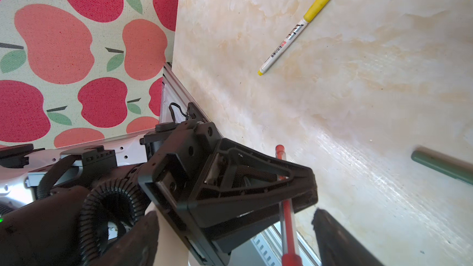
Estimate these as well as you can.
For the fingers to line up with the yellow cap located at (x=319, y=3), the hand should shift 10.1 cm to the right.
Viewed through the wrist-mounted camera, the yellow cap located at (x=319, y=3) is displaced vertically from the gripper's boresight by 10.1 cm up.
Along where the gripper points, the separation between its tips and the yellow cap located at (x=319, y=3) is 18.7 cm.
